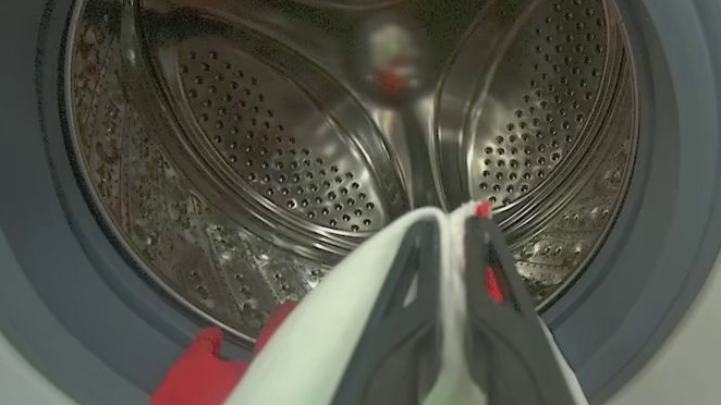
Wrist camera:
Q1. Which is further off, pixel <60, 73> or pixel <685, 328>?
[1] pixel <60, 73> [2] pixel <685, 328>
A1. 1

Q2. I'd like the distance from the camera to pixel <5, 91>.
[1] 43.3 cm [2] 143.3 cm [3] 23.8 cm [4] 78.7 cm
A2. 3

Q3. From where this photo was taken, how far away is pixel <696, 361>?
[1] 44.5 cm [2] 24.4 cm
A3. 2

Q4. Which of these is closer to the viewer: pixel <70, 249> or pixel <686, 197>?
[1] pixel <70, 249> [2] pixel <686, 197>
A4. 2

Q5. Pixel <77, 209> — depth?
[1] 31.3 cm [2] 21.8 cm
A5. 1

Q6. What is the true 3D distance from pixel <70, 249> to pixel <5, 91>?
[1] 4.4 cm [2] 37.4 cm [3] 18.3 cm [4] 8.9 cm
A6. 4

